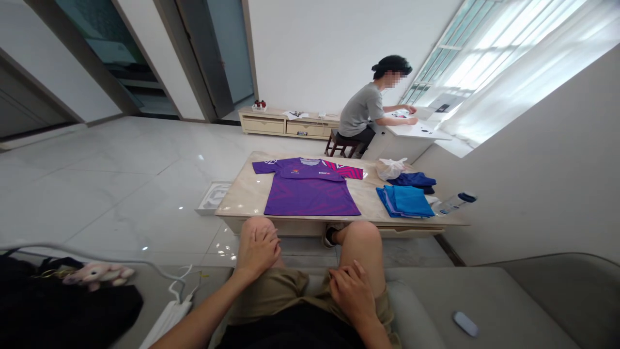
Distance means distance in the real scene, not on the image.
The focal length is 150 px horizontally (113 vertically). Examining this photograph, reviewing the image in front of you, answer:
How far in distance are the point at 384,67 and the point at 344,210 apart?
147.9 cm

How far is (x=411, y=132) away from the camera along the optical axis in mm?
1301

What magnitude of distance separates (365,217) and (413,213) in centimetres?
24.2

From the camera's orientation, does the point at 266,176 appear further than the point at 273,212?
Yes

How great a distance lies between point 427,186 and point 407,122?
81.2 cm

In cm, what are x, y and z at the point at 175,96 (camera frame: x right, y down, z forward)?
(-193.2, -152.4, 220.1)

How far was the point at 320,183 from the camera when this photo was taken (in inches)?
37.18

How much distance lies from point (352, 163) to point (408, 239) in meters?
0.921

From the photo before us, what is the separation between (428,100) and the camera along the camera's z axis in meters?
2.156

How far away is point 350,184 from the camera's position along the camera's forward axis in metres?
1.028

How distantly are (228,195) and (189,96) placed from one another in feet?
8.306

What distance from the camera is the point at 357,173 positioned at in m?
1.095

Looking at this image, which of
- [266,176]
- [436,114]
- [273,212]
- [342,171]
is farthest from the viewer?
[436,114]

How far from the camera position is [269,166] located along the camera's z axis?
104.3cm

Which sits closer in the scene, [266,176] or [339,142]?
[266,176]

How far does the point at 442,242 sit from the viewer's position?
3.771ft

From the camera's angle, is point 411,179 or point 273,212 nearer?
point 273,212

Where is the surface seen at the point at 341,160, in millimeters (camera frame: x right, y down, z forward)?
(277, -160, 1237)

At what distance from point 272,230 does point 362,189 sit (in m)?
0.671

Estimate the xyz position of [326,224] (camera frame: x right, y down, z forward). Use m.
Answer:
(0.123, 0.416, 0.955)

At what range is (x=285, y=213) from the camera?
2.459ft

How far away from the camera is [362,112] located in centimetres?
139.4

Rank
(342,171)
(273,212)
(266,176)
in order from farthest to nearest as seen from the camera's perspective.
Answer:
1. (342,171)
2. (266,176)
3. (273,212)
